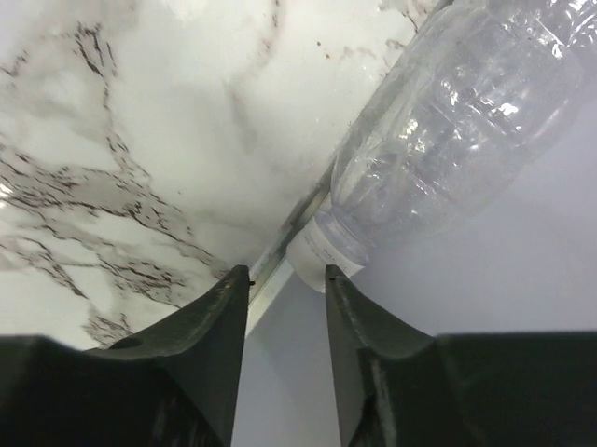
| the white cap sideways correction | right by 0.01 m |
